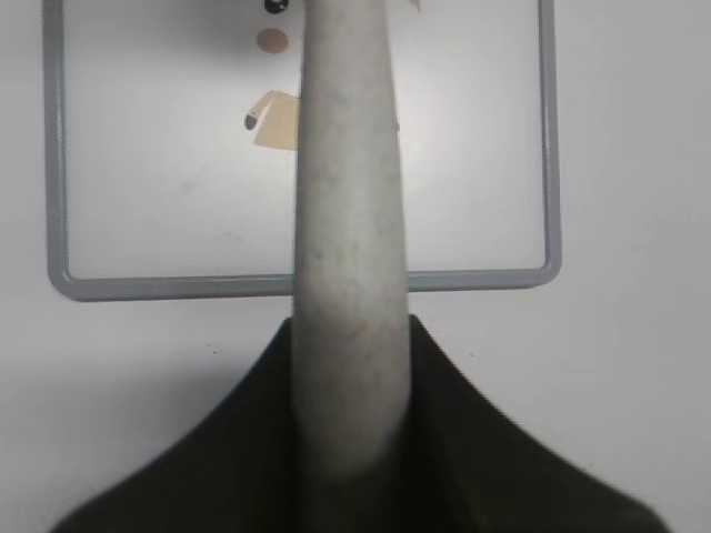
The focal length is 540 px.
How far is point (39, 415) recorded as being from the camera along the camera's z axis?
8.95 inches

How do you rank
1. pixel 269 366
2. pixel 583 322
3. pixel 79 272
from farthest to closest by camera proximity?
pixel 583 322
pixel 79 272
pixel 269 366

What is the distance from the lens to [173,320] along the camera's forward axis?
0.23 meters

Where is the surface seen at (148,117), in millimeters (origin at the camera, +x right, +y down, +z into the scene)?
(-87, -54, 228)

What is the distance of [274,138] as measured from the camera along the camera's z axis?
9.26 inches

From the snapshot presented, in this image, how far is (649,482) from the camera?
26.3 cm

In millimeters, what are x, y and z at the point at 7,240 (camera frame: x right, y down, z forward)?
(-144, -2, 226)

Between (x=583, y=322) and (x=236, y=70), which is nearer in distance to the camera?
(x=236, y=70)

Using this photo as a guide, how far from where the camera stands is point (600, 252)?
0.26 metres

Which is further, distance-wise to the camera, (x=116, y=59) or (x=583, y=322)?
(x=583, y=322)

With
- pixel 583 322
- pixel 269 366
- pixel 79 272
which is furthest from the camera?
pixel 583 322

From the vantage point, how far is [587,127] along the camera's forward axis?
260 millimetres

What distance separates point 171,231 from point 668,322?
0.23 meters

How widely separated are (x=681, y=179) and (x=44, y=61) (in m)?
0.29

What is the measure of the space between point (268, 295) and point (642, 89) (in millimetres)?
202

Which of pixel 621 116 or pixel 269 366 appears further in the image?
pixel 621 116

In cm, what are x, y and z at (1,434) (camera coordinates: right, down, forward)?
(-14.6, 7.8, 22.5)

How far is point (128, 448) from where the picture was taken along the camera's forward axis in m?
0.23

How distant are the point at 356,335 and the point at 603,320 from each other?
0.689ft

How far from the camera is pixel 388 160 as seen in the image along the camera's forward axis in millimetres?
95

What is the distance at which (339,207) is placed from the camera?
90 mm

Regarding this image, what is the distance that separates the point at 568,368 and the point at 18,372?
24.1 centimetres

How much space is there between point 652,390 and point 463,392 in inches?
8.69
